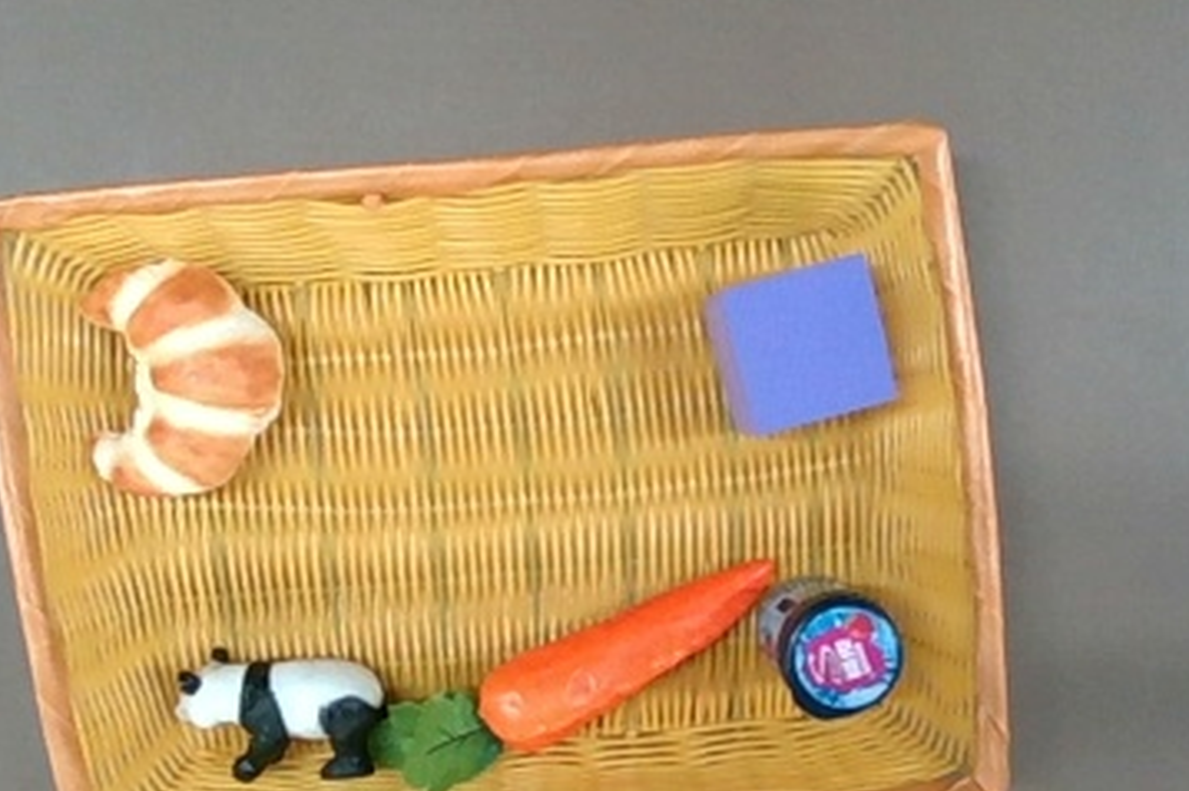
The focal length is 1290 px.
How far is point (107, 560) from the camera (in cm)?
55.7
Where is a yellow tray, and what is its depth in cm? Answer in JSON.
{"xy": [468, 170], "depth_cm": 51.1}
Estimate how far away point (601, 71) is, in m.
0.57
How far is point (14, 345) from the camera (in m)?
0.52
